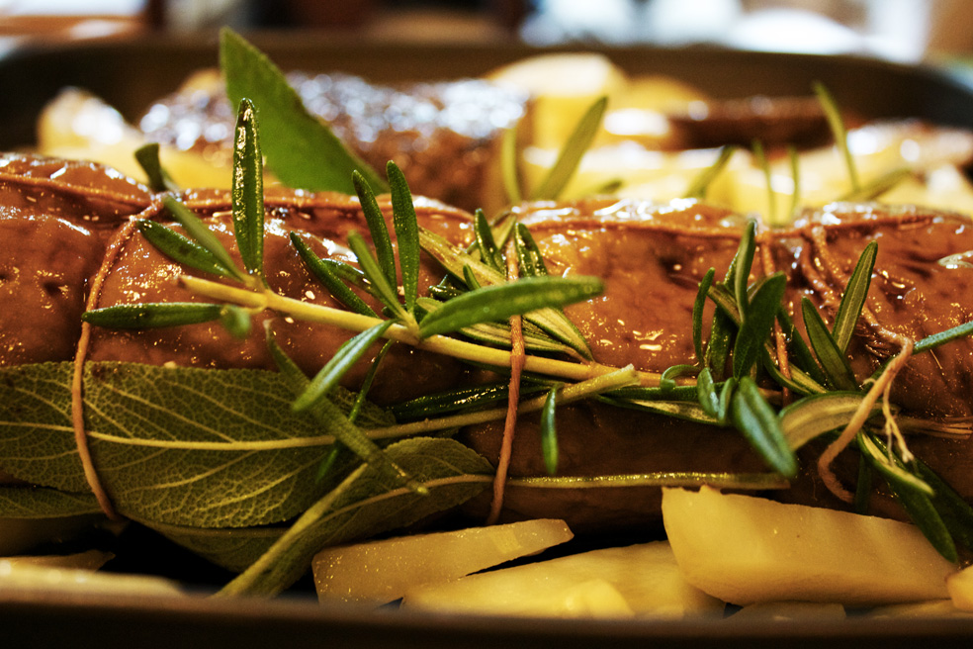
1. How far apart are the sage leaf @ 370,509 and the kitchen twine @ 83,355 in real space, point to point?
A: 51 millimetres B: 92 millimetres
A
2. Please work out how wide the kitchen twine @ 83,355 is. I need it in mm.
2 millimetres
